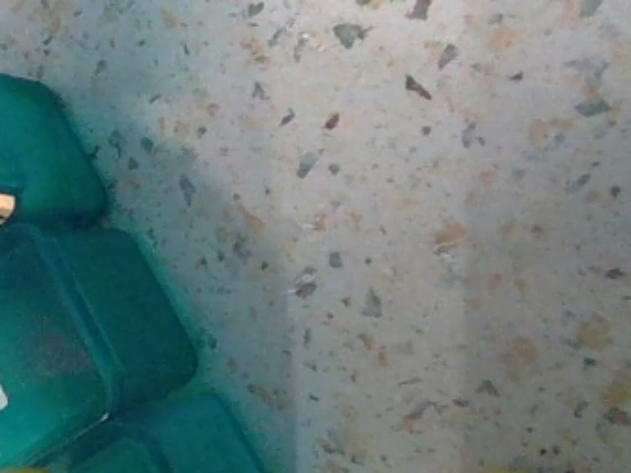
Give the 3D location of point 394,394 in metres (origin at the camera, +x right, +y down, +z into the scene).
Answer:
(0.010, 0.021, 0.099)

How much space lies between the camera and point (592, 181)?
3.48 inches

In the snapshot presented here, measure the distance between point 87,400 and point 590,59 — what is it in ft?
0.242

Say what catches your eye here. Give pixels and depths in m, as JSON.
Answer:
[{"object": "speckled table", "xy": [554, 55], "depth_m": 0.089}]

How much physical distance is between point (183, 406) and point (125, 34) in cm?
5.7

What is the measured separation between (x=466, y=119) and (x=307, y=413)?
4.5 cm

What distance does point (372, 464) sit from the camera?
10.0 centimetres

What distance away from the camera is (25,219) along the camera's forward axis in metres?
0.098

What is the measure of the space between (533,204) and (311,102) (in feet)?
0.105

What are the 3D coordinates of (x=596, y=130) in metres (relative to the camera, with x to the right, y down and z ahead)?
(0.032, -0.012, 0.088)

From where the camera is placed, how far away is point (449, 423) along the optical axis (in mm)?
96

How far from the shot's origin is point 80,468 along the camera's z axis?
0.093m

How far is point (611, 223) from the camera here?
88mm

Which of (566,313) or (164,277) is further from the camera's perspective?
(164,277)

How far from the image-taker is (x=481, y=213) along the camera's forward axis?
9.3 centimetres

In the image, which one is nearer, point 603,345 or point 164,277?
point 603,345

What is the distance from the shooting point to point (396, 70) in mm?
96
